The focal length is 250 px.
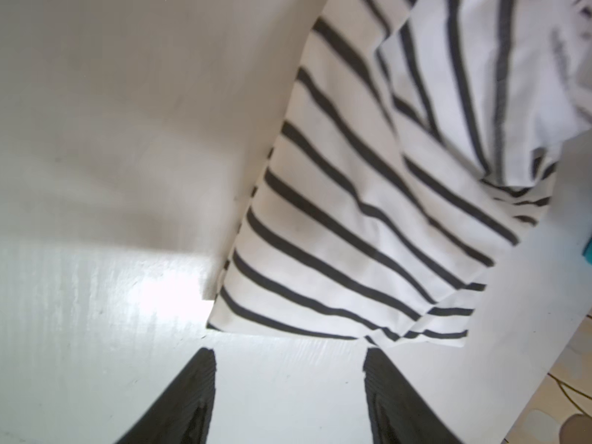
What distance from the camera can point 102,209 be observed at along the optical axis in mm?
99

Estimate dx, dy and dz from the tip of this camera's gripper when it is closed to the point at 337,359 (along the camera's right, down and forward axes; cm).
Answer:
(3.5, 5.1, 10.4)

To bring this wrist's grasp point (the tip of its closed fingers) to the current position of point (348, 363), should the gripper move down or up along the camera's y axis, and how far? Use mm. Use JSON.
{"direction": "down", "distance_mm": 59}

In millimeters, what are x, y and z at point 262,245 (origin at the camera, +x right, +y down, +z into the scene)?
(-15, 10, 111)

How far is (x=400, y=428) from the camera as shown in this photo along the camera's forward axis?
2.61 inches

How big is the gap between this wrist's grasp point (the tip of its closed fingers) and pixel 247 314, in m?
0.037

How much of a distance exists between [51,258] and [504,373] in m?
0.544

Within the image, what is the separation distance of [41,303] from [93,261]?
0.025 metres

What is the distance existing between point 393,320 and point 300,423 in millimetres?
130

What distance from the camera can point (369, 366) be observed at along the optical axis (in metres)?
0.090

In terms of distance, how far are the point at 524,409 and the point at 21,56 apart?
0.895m

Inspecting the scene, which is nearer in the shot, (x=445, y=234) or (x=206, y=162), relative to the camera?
(x=206, y=162)

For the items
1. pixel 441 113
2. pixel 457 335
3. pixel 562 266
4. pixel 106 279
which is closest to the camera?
pixel 106 279

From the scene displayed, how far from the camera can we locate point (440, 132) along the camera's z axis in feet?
0.437

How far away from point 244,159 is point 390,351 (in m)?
0.208

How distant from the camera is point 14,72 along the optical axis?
0.252 feet

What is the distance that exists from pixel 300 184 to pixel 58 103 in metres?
0.090

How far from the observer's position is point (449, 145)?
0.451ft

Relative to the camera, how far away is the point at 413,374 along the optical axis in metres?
0.261

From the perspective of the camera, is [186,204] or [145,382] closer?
[186,204]

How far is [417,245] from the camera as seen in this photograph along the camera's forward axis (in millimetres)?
130

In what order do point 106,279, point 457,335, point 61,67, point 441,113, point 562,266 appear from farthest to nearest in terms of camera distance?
point 562,266 > point 457,335 > point 441,113 > point 106,279 > point 61,67

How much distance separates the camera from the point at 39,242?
0.094 metres

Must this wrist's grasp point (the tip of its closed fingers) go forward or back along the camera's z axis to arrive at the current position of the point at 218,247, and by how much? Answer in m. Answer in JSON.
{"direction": "forward", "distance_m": 0.031}

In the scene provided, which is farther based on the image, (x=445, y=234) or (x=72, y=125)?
(x=445, y=234)

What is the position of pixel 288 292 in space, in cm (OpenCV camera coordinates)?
(-0.4, 3.3, 12.2)

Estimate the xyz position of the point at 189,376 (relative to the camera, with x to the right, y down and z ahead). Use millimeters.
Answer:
(-33, 44, 75)
